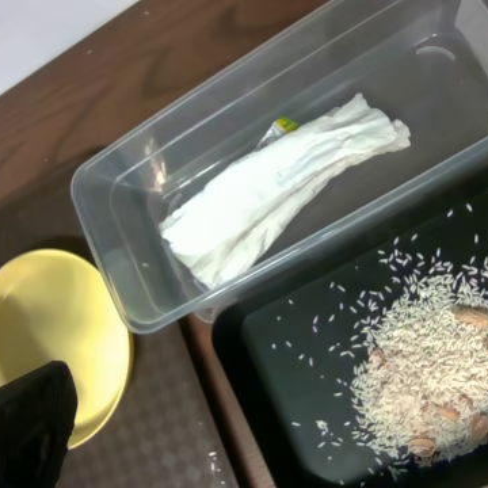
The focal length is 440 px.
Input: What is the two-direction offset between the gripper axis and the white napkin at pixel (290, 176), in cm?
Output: The gripper should go 0.2 centimetres right and 2.4 centimetres down.
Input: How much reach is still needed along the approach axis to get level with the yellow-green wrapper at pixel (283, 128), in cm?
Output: I'd say 27.8 centimetres.
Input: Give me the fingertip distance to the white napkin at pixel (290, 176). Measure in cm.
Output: About 25.9 centimetres.
